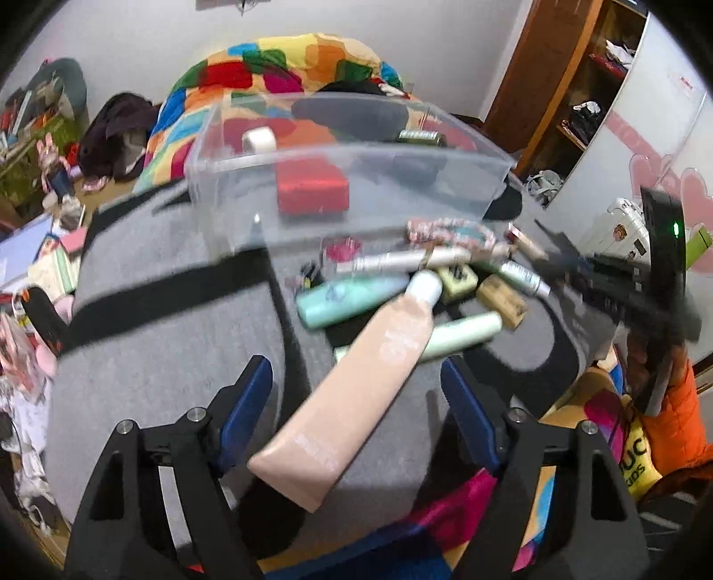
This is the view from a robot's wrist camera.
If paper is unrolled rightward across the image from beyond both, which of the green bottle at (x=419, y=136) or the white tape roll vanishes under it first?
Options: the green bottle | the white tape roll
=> the white tape roll
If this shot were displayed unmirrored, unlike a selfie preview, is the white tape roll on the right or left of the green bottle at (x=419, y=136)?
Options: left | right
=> left
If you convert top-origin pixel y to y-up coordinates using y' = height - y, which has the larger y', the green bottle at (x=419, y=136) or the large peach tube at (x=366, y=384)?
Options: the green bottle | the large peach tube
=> the green bottle
